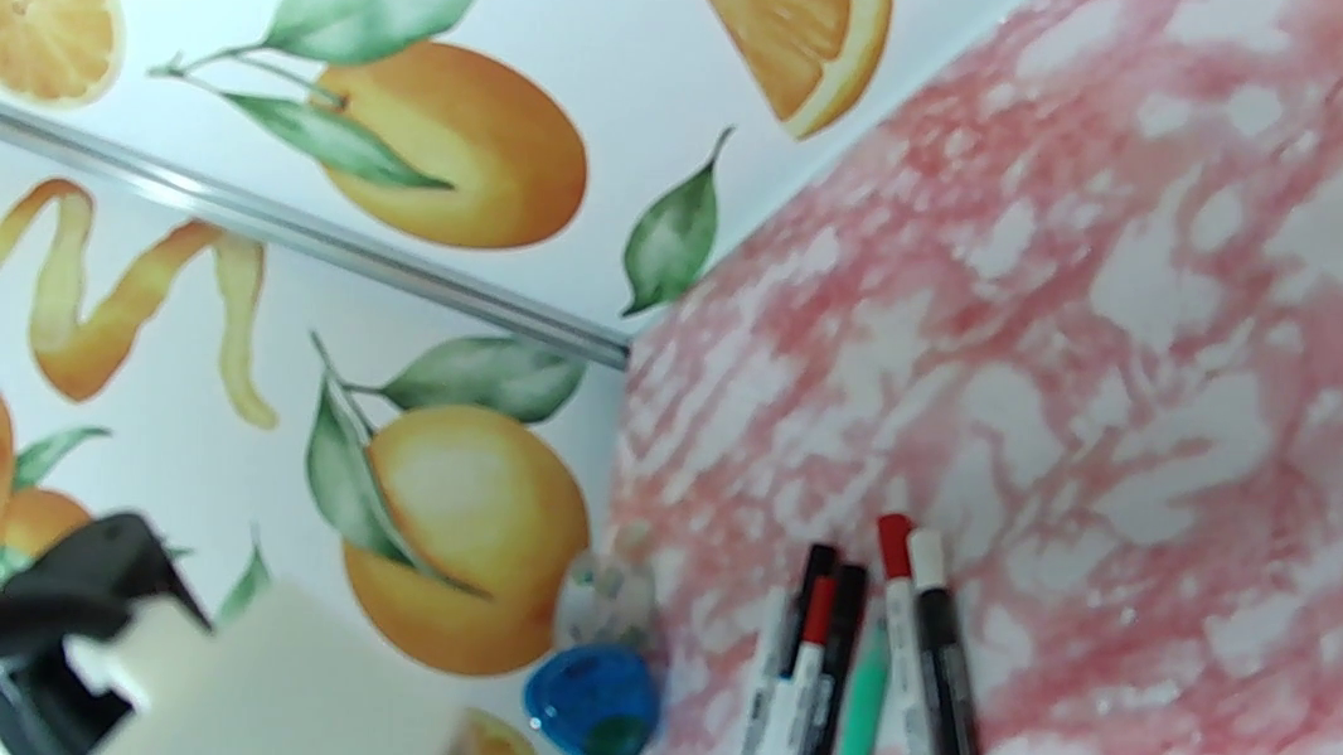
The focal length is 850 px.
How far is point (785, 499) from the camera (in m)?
0.540
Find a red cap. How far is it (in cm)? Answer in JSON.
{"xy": [892, 527], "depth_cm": 42.0}
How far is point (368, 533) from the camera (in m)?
0.741
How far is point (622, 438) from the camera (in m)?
0.822
